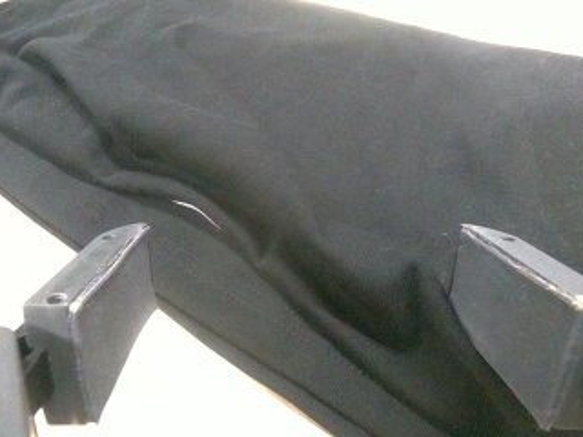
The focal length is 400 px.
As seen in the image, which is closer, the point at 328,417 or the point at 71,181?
the point at 328,417

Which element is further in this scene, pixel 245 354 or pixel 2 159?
pixel 2 159

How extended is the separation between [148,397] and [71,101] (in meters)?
0.141

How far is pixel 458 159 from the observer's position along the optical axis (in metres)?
0.159

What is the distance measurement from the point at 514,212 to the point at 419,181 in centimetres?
3.3

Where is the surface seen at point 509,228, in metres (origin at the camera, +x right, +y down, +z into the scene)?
(0.070, 0.003, 0.132)

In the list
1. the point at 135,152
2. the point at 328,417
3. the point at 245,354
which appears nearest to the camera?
the point at 328,417

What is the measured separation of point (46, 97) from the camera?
18.6cm

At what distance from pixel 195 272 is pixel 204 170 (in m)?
0.042

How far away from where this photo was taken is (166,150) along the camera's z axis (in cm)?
15.9

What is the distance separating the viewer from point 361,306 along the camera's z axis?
0.109m

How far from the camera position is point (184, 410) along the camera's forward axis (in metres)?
0.119

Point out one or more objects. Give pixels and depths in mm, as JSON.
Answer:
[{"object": "black cloth", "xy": [352, 146], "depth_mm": 166}]

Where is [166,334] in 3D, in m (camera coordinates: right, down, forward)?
(-0.042, 0.039, 0.129)

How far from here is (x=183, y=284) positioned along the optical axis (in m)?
0.130

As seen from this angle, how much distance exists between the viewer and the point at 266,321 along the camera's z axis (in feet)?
0.388

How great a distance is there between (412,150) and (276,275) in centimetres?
8.0

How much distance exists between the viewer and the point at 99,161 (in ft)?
0.550
